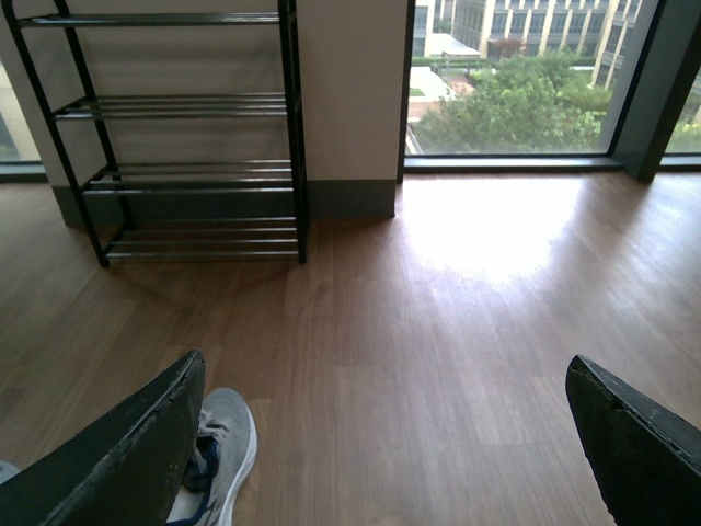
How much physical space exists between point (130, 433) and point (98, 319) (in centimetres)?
93.8

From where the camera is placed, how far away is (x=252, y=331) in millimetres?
852

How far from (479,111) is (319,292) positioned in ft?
3.44

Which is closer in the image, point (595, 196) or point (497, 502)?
point (497, 502)

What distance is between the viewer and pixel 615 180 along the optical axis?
5.052ft

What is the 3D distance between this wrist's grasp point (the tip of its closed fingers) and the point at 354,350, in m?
0.72

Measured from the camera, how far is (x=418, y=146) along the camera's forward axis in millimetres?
1663

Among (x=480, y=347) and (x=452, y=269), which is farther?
(x=452, y=269)

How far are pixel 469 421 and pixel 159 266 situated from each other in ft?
2.55

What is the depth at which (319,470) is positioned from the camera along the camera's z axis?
611 millimetres

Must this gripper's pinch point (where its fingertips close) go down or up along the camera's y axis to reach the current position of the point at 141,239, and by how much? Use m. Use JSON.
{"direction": "up", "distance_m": 0.099}

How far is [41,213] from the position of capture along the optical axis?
4.172 feet

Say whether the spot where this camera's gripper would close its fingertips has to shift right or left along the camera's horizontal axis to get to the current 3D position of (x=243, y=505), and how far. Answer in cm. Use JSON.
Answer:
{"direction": "left", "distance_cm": 14.9}

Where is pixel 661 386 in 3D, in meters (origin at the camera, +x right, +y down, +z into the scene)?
(0.535, 0.203, 0.745)

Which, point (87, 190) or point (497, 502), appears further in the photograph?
point (87, 190)

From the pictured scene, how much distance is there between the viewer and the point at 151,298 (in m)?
0.93

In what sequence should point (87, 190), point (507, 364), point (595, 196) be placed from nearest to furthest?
point (507, 364) < point (87, 190) < point (595, 196)

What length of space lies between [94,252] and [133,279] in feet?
0.63

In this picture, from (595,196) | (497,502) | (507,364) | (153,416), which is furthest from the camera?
(595,196)

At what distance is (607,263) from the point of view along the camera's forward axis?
1.09 meters

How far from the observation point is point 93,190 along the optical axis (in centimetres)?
110.6

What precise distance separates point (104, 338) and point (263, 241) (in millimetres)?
422

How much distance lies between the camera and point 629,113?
1.55m

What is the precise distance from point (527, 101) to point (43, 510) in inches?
70.74

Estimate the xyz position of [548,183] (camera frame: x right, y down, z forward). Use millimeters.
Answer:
(683, -294, 1503)

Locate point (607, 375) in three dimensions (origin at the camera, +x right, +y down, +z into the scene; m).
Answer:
(0.053, 0.022, 0.089)

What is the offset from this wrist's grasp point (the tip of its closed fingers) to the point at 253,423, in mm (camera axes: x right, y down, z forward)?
(-154, 211, 555)
